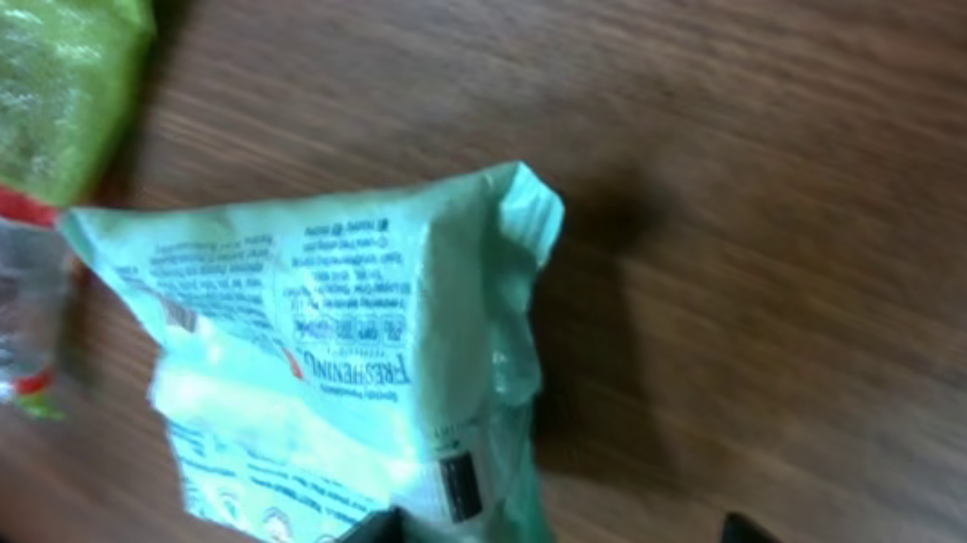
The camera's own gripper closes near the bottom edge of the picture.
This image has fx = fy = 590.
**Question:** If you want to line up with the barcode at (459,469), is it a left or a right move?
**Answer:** left

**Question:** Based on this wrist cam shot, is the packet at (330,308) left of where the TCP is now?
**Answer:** yes

